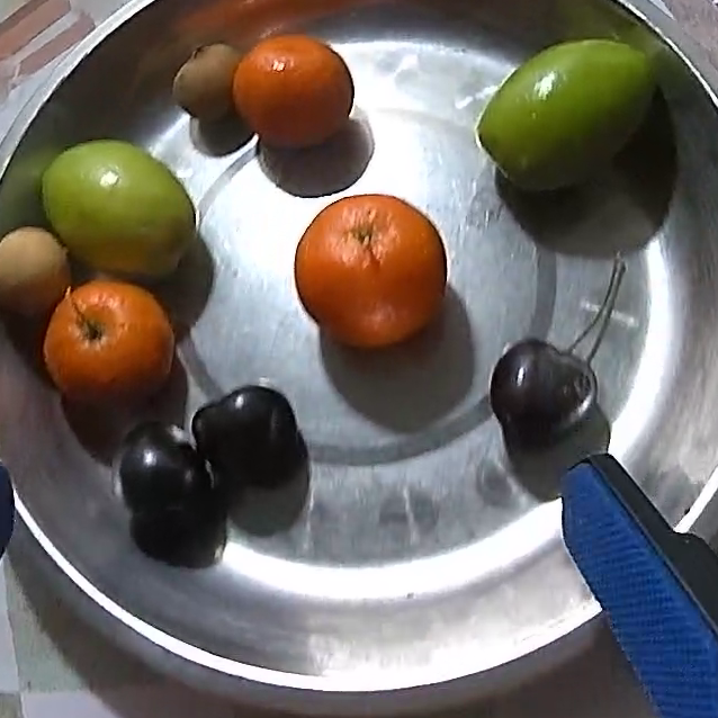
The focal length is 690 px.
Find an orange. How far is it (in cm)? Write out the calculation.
Position in the image: (370, 268)
Edge pixels: (370, 195), (370, 347)
Size in the image = 347 - 195 = 152 px
Actual size ≈ 3.8 cm
Depth = focal length * actual size / size in the image = 690 * 3.8 / 152 = 17.2 cm
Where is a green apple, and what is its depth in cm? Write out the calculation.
Position in the image: (114, 202)
Edge pixels: (80, 257), (155, 160)
Size in the image = sqrt((155 - 80)^2 + (257 - 160)^2) = 123 px
Actual size ≈ 3.6 cm
Depth = focal length * actual size / size in the image = 690 * 3.6 / 123 = 20.2 cm
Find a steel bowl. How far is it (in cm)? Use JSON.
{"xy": [407, 577], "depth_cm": 16.2}
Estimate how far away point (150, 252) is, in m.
0.20
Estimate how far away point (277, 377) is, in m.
0.20
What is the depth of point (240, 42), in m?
0.24
